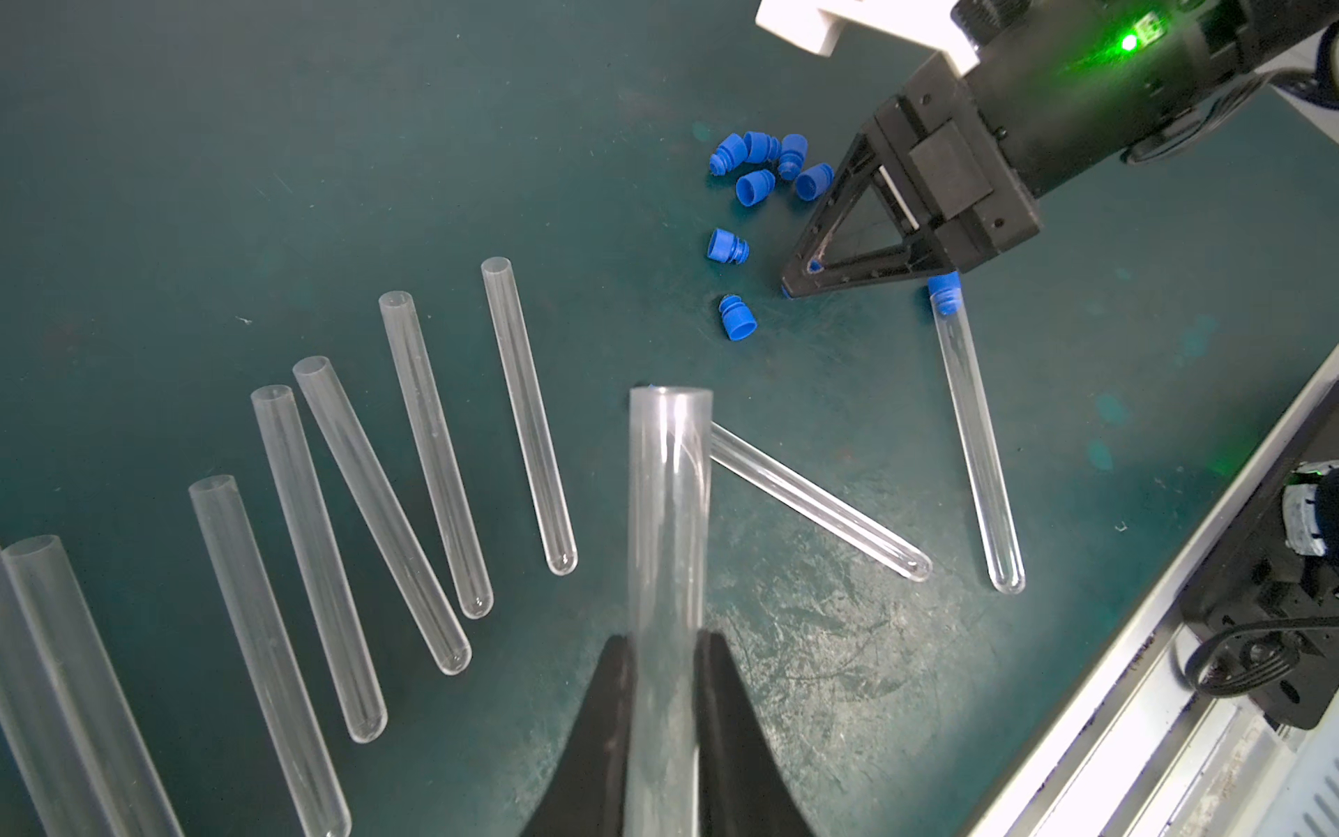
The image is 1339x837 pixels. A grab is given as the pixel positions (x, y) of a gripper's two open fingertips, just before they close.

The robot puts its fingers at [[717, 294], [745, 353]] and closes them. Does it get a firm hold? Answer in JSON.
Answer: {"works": true}

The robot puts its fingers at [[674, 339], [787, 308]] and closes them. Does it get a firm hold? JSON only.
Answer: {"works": false, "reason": "blocked"}

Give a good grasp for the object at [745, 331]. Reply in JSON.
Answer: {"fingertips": [[713, 296], [755, 349]]}

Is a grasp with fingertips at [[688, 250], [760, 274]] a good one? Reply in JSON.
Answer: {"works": false, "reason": "blocked"}

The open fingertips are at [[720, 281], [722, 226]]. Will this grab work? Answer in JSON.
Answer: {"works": true}

